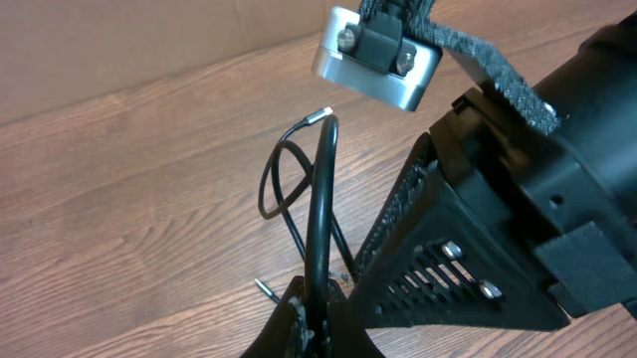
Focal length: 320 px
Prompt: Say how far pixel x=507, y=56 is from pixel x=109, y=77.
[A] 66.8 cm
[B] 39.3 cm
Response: A

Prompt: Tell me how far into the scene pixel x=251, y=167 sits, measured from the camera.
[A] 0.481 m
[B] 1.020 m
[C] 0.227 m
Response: A

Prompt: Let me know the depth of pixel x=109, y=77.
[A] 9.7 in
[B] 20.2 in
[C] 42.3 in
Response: B

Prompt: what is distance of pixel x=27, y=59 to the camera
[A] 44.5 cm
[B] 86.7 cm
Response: A

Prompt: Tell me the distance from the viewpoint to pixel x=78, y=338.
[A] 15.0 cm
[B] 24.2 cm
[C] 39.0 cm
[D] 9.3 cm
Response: C

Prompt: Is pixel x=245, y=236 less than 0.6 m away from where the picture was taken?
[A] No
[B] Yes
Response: B

